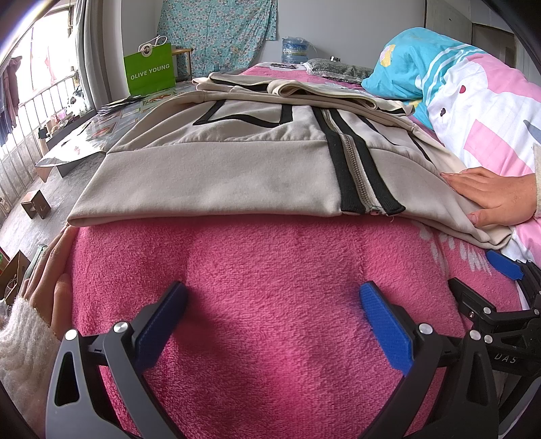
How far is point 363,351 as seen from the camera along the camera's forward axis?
85 millimetres

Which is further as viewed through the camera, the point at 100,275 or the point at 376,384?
the point at 100,275

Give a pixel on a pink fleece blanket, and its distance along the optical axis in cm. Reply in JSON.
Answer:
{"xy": [271, 270], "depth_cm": 11.3}

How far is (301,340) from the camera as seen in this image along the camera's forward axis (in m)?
0.089

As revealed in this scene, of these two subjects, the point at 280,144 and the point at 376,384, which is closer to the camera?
the point at 376,384

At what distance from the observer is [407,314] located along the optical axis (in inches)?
2.89

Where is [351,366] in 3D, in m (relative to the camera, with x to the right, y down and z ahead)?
(0.039, 0.068, 0.080)

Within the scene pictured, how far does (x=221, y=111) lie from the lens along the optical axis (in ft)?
0.841

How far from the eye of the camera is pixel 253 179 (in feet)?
0.483

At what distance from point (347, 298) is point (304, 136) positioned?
0.149 metres

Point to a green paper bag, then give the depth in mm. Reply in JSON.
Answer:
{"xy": [150, 71], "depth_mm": 608}

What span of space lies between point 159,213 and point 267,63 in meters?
0.999

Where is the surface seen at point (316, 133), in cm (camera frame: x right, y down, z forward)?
(4.4, -9.2, 18.8)

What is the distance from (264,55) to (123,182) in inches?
87.45

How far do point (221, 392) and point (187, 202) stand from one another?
4.47 inches

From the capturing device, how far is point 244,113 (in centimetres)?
23.3

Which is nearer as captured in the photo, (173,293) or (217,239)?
(173,293)

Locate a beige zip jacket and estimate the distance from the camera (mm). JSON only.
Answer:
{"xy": [220, 176], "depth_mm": 148}

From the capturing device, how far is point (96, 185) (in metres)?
0.124

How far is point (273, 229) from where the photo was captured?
130mm
